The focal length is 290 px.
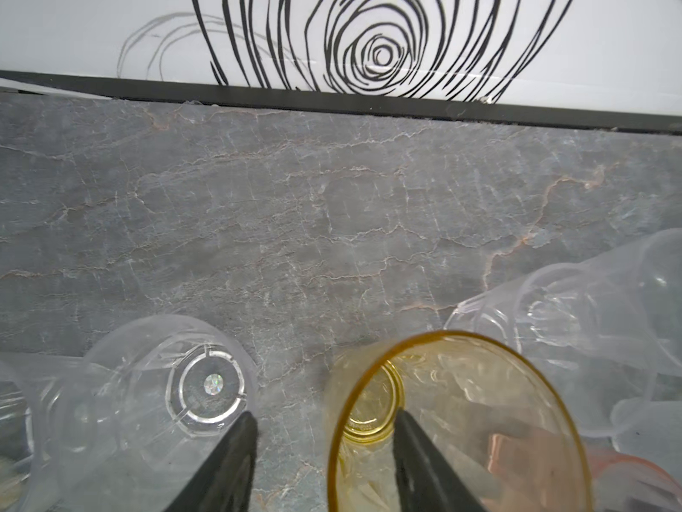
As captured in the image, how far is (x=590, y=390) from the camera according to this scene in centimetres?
25.0

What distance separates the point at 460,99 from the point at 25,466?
1.568 feet

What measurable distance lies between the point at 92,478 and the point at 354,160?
0.977ft

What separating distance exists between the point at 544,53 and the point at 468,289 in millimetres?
232

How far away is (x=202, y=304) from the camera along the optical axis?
0.219m

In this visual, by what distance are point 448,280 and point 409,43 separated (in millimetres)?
209

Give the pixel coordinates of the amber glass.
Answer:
[451, 421]

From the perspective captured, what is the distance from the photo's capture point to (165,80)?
282 mm

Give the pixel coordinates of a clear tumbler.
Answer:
[185, 385]

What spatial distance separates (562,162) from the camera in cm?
30.4

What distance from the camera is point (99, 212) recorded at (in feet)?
0.732

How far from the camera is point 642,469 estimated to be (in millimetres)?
162

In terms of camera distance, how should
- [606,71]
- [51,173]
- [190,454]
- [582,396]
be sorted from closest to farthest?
1. [190,454]
2. [51,173]
3. [582,396]
4. [606,71]

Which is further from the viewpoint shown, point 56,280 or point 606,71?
point 606,71

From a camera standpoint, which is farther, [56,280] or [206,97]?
[206,97]

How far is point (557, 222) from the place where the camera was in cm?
28.5

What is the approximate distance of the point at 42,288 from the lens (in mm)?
204

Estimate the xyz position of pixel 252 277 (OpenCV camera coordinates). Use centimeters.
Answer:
(-7.2, 1.7, 22.9)

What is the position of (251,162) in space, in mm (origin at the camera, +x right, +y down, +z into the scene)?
(-80, -77, 253)
